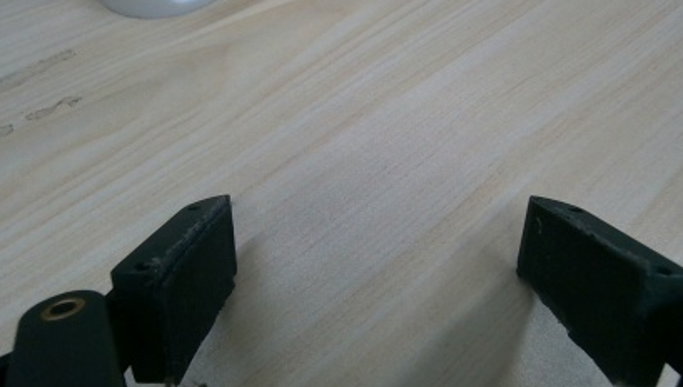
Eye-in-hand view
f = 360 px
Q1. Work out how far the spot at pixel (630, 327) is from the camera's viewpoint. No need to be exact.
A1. 6 centimeters

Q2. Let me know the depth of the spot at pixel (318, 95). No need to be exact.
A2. 13 centimeters

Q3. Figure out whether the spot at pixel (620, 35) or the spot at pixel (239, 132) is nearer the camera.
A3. the spot at pixel (239, 132)

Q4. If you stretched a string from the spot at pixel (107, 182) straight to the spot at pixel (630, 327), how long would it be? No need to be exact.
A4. 14 centimeters

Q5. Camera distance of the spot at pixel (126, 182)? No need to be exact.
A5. 12 centimeters

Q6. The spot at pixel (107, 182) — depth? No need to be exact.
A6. 12 centimeters

